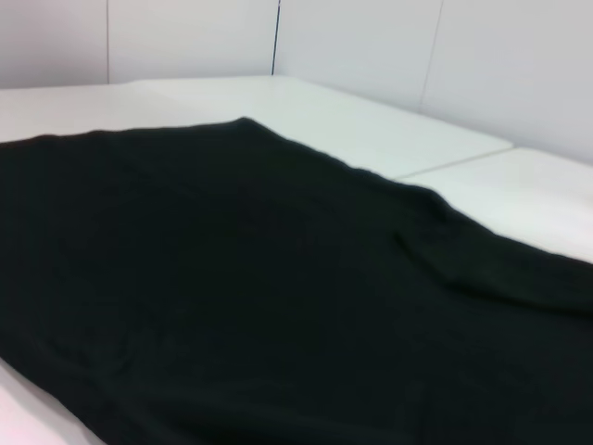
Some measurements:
How far away from the viewer does the shirt seen at x=279, y=297 sit?
Answer:
16.7 inches.
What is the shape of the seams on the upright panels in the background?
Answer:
Thin, straight lines.
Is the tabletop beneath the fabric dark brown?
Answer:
No, the tabletop is white.
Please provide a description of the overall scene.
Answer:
A large piece of black fabric, possibly a garment, is spread across a white surface. Pale upright panels with thin vertical seams stand behind it. The image is slightly blurry, and the fabric fills much of the view.
